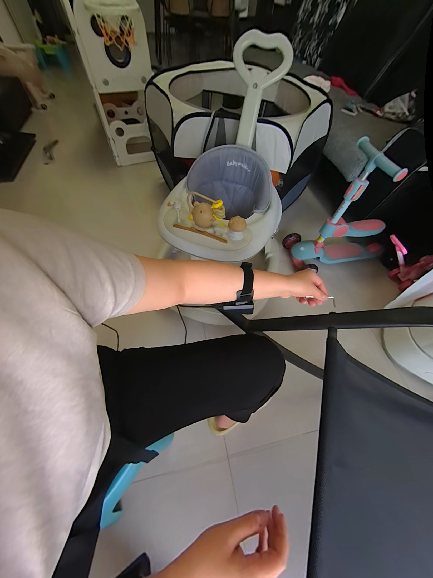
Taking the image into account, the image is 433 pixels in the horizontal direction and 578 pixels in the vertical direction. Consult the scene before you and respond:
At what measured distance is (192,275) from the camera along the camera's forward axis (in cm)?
37.4

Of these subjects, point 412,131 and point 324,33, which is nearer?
point 412,131

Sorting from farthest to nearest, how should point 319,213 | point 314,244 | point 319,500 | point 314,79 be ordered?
1. point 314,79
2. point 319,213
3. point 314,244
4. point 319,500

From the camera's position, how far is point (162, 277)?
339 millimetres

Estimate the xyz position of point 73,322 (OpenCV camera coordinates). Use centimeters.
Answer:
(-12.6, 3.0, 18.1)

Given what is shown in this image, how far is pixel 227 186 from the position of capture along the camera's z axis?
0.885 m

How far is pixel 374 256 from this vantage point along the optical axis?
1.164 metres

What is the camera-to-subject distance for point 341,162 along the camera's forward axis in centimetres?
114.4

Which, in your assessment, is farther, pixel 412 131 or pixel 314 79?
pixel 314 79

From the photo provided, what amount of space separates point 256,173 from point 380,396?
0.930 metres

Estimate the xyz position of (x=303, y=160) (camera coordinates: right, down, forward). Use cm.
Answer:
(46.2, -68.0, 108.3)

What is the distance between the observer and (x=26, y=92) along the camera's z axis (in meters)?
1.653

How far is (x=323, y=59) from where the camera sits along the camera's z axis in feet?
5.975

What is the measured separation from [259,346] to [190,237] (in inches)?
15.77

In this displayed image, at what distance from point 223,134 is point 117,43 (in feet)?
2.362

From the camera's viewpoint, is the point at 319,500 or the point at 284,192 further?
the point at 284,192

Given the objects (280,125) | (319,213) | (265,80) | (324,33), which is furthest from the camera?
(324,33)

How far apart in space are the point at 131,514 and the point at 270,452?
0.453 meters

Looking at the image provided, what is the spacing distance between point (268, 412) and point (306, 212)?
122.8 cm

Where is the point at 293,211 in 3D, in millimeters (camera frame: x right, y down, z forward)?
(535, -535, 1418)

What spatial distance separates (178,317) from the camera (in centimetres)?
87.8

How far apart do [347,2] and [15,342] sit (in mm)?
2857

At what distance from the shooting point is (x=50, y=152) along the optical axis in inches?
57.10
